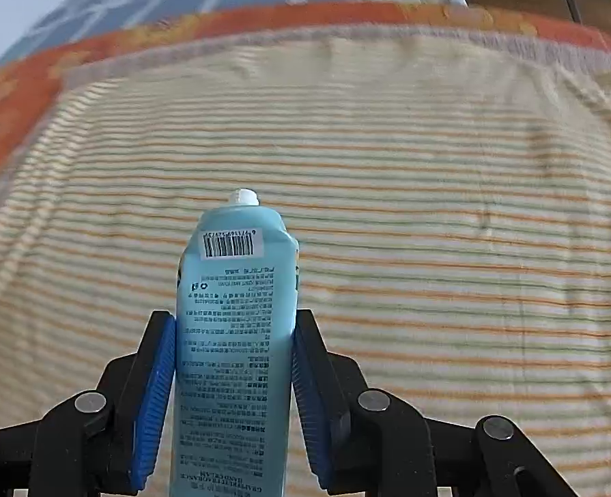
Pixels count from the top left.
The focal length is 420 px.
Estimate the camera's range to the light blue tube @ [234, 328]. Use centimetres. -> Somewhere near 11.1 cm.
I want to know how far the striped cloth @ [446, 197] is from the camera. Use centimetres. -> It's roughly 25.4 cm from the lens.
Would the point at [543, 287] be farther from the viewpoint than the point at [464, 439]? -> yes
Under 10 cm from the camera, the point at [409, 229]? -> no
